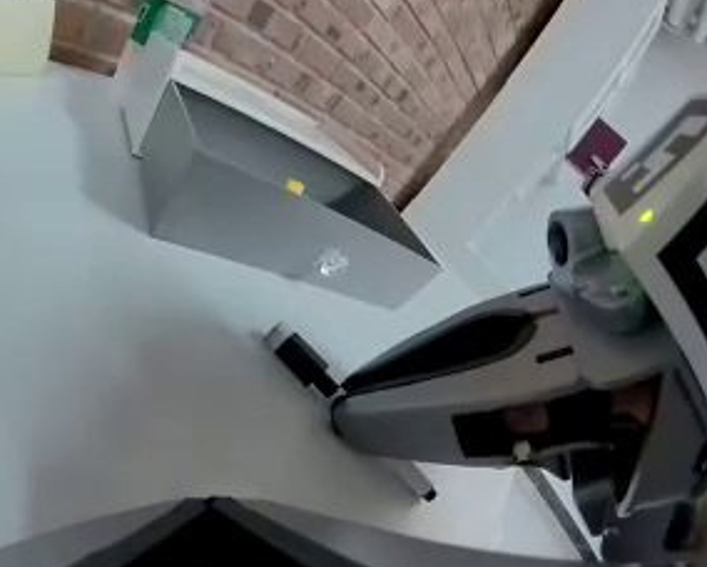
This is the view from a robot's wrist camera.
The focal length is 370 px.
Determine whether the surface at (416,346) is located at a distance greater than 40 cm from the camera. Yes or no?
No.
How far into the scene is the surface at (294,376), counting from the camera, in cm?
I'd say 18.4 cm.
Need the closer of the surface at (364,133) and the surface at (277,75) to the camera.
Closer: the surface at (277,75)
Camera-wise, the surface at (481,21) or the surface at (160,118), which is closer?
The nearer one is the surface at (160,118).
